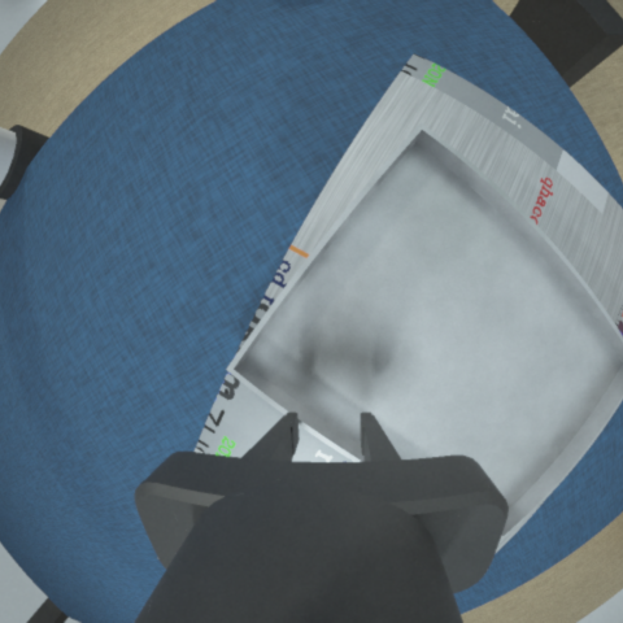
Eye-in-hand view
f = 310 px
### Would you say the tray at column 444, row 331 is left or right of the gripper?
Right.

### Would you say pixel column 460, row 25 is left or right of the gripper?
Right.

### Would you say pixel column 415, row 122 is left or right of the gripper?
Right.

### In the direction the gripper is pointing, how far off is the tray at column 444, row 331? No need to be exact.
Roughly 2 centimetres.

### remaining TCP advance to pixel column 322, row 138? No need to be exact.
Roughly 2 centimetres.

